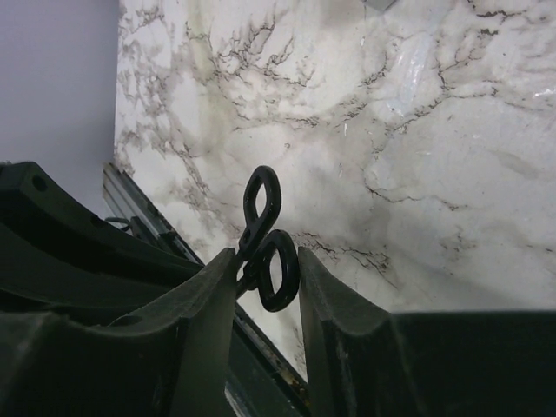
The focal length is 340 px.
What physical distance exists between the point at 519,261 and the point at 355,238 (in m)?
0.081

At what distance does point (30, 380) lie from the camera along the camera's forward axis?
30 mm

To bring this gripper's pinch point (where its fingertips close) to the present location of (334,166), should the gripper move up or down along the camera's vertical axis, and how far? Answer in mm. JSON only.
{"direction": "up", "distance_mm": 46}

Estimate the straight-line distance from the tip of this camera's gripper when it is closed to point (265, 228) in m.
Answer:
0.015

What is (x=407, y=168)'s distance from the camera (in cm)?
16.8

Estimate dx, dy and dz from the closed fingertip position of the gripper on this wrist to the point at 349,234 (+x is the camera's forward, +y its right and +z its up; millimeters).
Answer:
(51, 47, 6)

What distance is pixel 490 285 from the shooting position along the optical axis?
14.3 cm

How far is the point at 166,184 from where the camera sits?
1.350 feet

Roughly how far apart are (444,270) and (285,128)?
0.136 meters

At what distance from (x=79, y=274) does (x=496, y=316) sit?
15.7 centimetres

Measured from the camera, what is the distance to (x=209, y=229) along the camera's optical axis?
0.334m

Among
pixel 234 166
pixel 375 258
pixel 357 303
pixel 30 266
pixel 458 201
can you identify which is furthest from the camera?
pixel 234 166

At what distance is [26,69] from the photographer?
51.0 cm

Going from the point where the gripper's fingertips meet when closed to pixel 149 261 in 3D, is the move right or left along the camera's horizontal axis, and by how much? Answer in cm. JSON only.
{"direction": "left", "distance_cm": 6.2}

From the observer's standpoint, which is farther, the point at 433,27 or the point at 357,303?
the point at 433,27

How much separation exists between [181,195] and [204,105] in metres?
0.108

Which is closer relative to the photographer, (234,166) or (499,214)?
(499,214)

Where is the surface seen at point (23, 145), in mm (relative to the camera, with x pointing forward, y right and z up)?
(548, -417, 105)

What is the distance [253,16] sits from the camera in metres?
0.253

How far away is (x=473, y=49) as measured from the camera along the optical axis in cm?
14.0

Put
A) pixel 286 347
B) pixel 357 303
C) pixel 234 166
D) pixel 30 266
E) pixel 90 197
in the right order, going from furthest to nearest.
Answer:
pixel 90 197
pixel 234 166
pixel 286 347
pixel 30 266
pixel 357 303

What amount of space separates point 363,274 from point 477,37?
126 millimetres

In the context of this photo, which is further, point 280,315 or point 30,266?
point 280,315

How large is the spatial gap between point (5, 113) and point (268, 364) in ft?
1.800

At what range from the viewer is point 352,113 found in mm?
191

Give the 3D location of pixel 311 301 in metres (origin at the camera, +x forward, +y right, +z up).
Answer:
(0.090, 0.008, -0.024)

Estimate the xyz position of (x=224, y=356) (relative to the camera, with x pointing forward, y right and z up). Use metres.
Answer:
(0.089, -0.015, -0.039)
